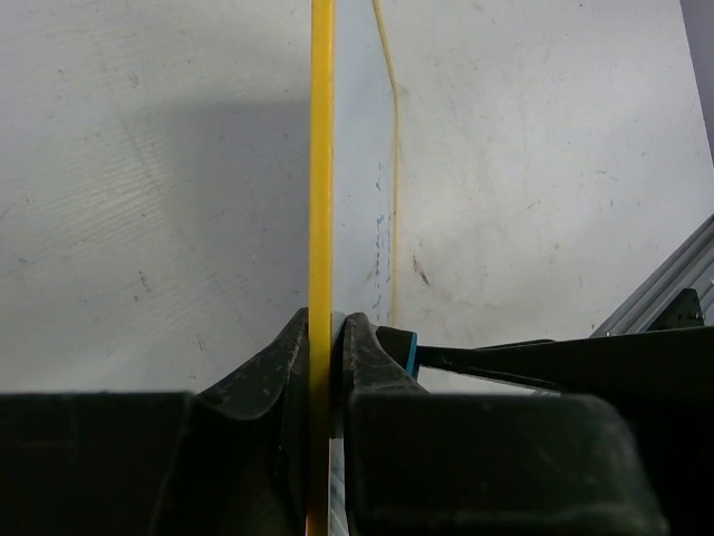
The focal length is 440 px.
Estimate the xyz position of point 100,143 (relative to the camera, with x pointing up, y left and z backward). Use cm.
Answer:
(6.8, 13.0, -22.8)

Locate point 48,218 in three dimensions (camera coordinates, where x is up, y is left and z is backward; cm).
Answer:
(2.7, 15.1, -21.8)

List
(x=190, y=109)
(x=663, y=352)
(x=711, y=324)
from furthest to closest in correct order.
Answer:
1. (x=711, y=324)
2. (x=190, y=109)
3. (x=663, y=352)

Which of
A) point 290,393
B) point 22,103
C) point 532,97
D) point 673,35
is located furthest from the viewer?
point 673,35

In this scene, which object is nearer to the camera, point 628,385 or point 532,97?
point 628,385

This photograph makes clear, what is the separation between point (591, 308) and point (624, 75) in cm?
25.0

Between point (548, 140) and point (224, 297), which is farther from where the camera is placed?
point (548, 140)

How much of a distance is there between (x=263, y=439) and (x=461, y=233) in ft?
1.038

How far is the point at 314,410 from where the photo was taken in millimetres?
114

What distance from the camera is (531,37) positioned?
0.387 metres

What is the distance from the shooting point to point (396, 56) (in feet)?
1.041

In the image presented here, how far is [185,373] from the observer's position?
0.253 metres

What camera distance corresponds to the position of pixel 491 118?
366mm

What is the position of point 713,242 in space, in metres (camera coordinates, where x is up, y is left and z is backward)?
(0.039, -0.484, -0.574)

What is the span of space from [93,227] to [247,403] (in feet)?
0.637

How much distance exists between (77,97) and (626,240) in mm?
509

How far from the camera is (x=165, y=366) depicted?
0.248 meters

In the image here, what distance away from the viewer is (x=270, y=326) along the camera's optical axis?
0.277m

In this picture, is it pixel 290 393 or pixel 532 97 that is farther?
pixel 532 97

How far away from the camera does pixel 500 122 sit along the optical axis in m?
0.371

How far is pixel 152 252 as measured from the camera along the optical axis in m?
0.242

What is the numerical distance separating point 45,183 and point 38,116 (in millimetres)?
33

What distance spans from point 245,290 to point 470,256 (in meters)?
0.188
